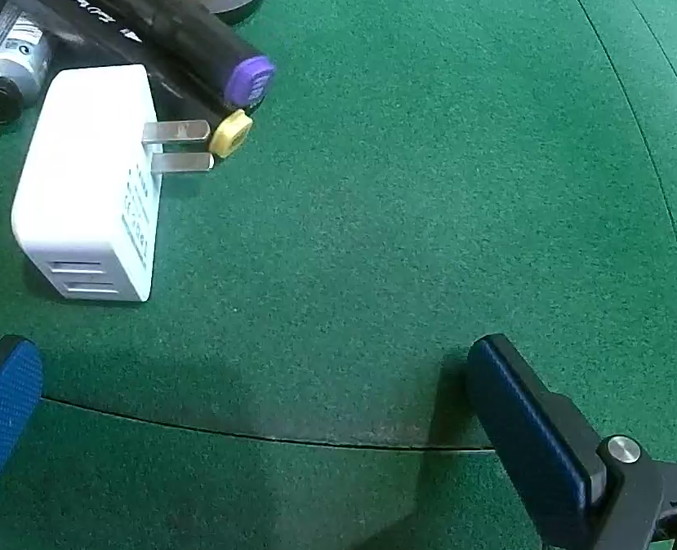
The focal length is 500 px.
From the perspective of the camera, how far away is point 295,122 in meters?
0.150

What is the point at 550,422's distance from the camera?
8.6cm

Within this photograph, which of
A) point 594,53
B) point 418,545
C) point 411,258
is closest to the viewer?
point 418,545

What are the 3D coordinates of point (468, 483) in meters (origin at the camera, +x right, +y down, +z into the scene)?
(0.033, 0.052, 0.114)

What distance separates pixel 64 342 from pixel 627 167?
19.4 centimetres

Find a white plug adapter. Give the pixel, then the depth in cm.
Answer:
[88,185], 8.4 cm

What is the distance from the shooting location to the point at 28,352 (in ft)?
0.321

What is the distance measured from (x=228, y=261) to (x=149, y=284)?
0.84 inches

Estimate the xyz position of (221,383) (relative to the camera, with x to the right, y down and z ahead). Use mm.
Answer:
(-27, 26, 116)

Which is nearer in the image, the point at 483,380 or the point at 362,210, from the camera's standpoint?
the point at 483,380

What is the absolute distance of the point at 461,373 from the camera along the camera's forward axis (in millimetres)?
126

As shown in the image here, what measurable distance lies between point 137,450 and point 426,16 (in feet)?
0.603

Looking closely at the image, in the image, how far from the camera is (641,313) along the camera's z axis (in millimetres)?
140

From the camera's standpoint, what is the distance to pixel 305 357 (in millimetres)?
122

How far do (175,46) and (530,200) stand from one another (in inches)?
4.61

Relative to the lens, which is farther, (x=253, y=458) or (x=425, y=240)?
(x=425, y=240)

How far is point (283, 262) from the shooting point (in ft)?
0.429

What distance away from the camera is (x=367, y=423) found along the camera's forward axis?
0.117m
